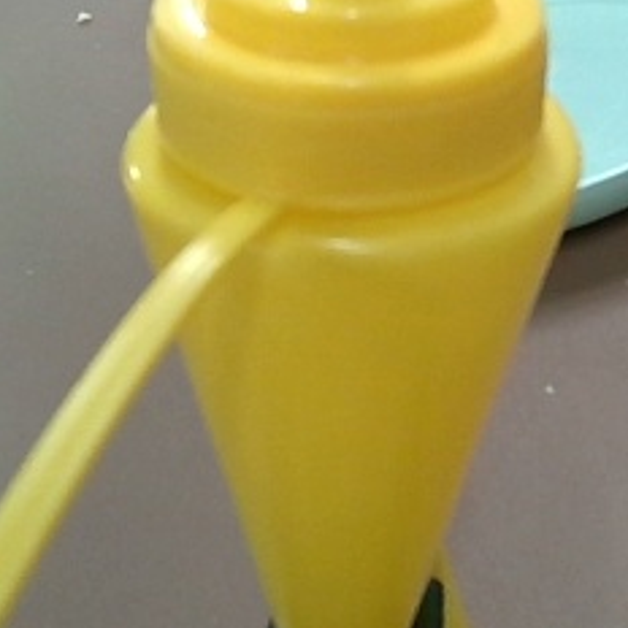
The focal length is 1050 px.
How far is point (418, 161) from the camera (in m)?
0.081
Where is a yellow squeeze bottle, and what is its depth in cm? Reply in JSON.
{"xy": [350, 55], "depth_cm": 7.9}
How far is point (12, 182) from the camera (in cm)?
43.7
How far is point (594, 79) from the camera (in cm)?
36.4
